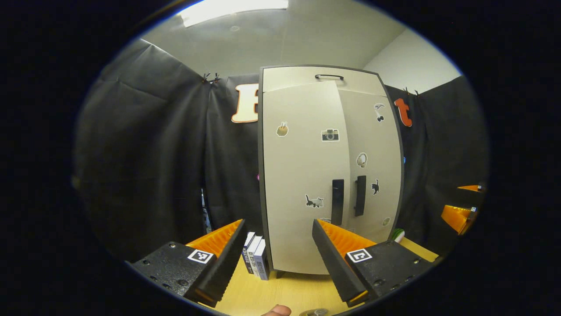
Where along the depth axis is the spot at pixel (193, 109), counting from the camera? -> ~643 mm
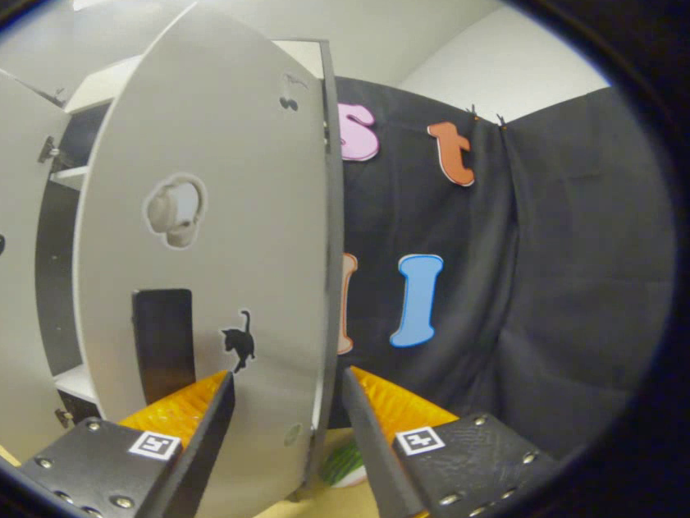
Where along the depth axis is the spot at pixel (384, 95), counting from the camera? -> ~750 mm
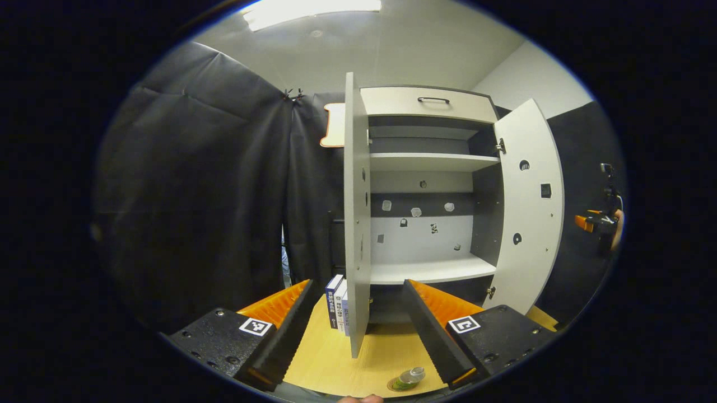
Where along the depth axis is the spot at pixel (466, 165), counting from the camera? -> ~575 mm
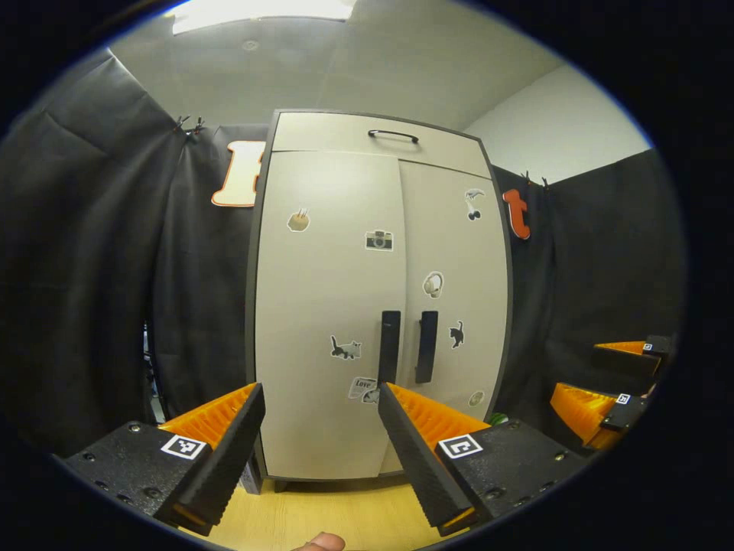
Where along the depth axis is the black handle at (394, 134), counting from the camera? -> ~458 mm
